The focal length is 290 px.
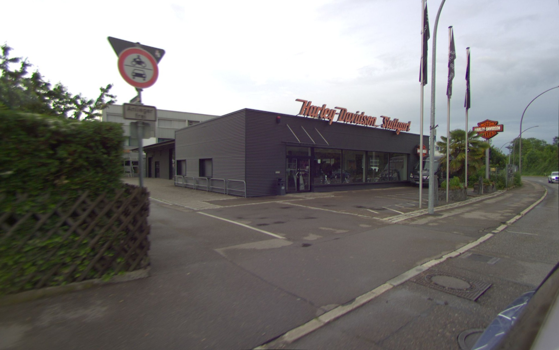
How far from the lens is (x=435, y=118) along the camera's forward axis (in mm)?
9729

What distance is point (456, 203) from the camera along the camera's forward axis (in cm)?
1295

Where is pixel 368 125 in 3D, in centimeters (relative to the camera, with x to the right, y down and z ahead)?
(661, -315, 2060)

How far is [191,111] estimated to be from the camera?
5131 cm

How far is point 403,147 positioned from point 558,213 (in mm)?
13170

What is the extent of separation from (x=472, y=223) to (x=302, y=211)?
4.95 metres

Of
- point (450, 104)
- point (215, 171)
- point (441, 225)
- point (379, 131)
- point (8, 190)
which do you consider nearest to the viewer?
point (8, 190)

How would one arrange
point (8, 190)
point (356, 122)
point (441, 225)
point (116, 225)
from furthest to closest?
1. point (356, 122)
2. point (441, 225)
3. point (116, 225)
4. point (8, 190)

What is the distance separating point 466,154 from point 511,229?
35.2 ft

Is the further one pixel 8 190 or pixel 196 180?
pixel 196 180

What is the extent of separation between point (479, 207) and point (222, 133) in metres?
13.0

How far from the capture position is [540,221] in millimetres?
8915

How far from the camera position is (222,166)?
16614 millimetres

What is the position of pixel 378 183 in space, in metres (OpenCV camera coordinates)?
(7.68, 0.83, 21.52)

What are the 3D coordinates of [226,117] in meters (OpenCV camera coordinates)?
(-2.78, -2.95, 16.32)

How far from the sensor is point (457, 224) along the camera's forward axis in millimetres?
8021

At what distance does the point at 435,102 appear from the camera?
9.73 metres

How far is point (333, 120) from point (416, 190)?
744 cm

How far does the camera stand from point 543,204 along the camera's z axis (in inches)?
531

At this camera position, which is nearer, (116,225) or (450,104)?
(116,225)

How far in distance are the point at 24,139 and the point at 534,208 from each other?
16.1 meters

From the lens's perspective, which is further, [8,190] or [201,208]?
[201,208]

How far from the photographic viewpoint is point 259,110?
49.1 feet
